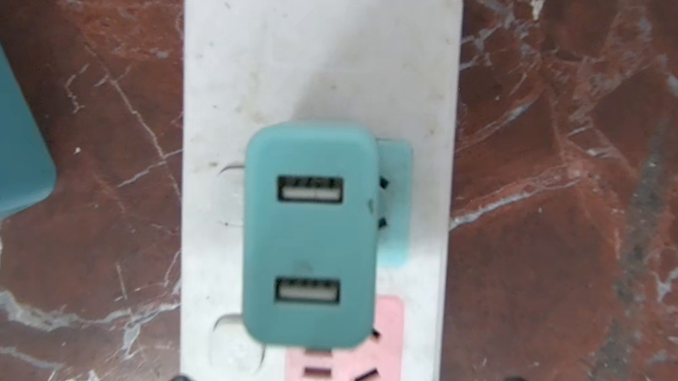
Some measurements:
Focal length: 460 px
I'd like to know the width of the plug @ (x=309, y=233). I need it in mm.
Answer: 25 mm.
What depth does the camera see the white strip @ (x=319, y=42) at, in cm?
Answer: 12.9 cm.
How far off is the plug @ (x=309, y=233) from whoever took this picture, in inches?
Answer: 3.4 in.
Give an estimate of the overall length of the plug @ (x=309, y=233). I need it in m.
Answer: 0.040 m.
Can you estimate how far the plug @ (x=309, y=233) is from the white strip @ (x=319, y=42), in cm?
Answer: 5.9 cm.
